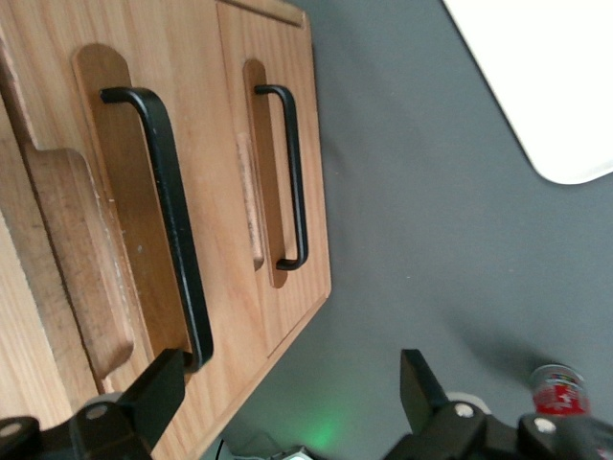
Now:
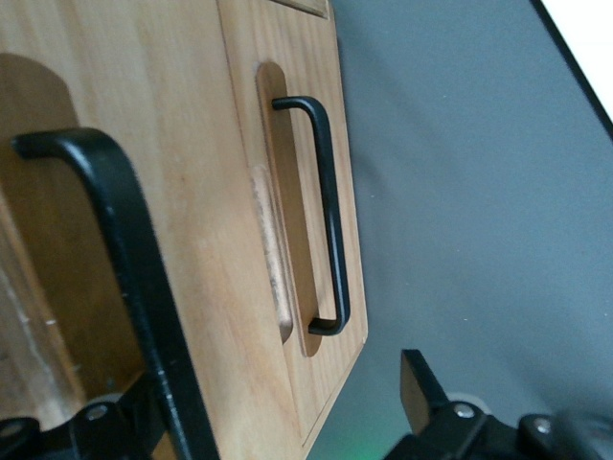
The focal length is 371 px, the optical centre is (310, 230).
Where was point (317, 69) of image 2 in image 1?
[293, 67]
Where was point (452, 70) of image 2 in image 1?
[398, 73]
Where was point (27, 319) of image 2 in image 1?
[98, 197]
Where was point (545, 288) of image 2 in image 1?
[467, 250]
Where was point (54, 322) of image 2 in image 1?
[113, 200]
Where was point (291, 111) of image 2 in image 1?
[269, 96]
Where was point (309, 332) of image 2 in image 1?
[277, 268]
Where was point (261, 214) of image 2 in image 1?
[243, 171]
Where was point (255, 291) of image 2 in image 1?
[235, 224]
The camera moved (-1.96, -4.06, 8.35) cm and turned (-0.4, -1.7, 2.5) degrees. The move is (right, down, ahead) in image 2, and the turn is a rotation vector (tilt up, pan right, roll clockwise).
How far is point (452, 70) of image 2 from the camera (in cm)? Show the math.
Match in image 1: (398, 73)
Lens distortion: small
Corrected for the turn = (398, 73) rotated by (0.4, 1.7, -2.5) degrees = (403, 65)
Disparity in x = 403 - 452 = -49 px
Pixels from centre = 403 - 310 = 93 px
Depth = (focal length · move right - pixels from centre · move ahead) / disparity = (371 · (-1.96) - 93 · 8.35) / (-49) = (-727.16 - 776.55) / (-49) = -1503.71 / (-49) = 30.7 cm
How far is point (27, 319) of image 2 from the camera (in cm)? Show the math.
Match in image 1: (98, 197)
Lens distortion: small
Corrected for the turn = (98, 197) rotated by (0.4, 1.7, -2.5) degrees = (111, 204)
Disparity in y = 204 - 319 = -115 px
Pixels from centre = 204 - 230 = -26 px
Depth = (focal length · move down - pixels from centre · move ahead) / disparity = (371 · (-4.06) - (-26) · 8.35) / (-115) = (-1506.26 - (-217.1)) / (-115) = -1289.16 / (-115) = 11.2 cm
